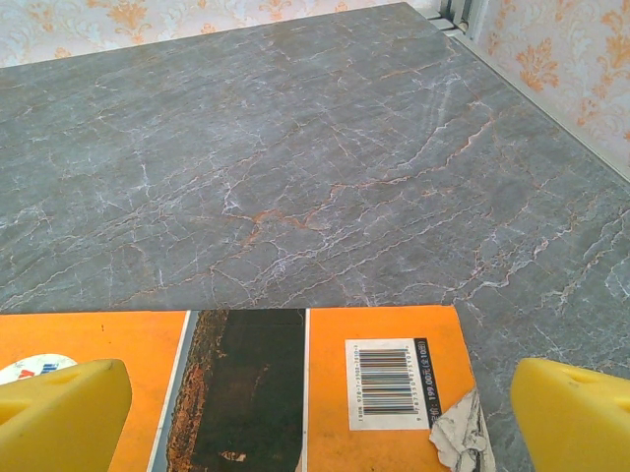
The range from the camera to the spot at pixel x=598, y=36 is 29.9 centimeters.
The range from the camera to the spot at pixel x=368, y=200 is 22.2 centimeters.
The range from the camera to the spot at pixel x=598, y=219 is 20.5 centimeters.
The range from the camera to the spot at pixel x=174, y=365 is 15.4 centimeters.
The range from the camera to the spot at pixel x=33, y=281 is 19.5 centimeters.
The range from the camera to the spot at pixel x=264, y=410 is 14.1 centimeters.
